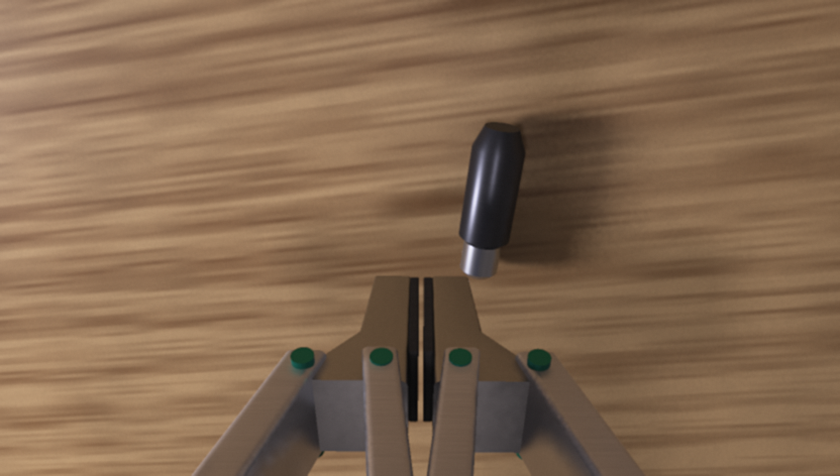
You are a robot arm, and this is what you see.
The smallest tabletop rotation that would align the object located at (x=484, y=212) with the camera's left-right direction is 83 degrees.
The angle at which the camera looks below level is 65 degrees.
